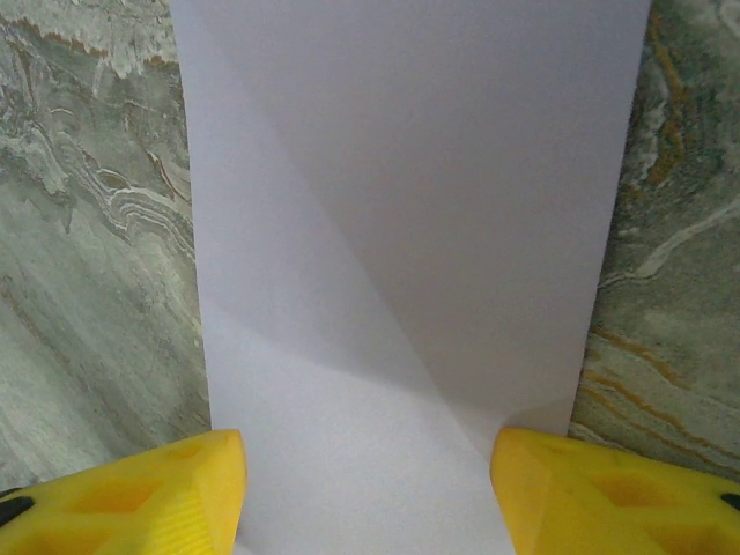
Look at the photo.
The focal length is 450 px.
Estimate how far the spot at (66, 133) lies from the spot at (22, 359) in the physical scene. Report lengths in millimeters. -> 145 mm
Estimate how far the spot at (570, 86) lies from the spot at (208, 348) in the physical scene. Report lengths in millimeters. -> 118 mm
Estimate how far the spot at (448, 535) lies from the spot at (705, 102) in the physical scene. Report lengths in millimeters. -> 100 mm
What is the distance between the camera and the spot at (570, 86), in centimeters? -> 6.7 cm
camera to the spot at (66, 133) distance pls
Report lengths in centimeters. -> 14.7 cm
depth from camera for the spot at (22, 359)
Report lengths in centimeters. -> 23.0 cm
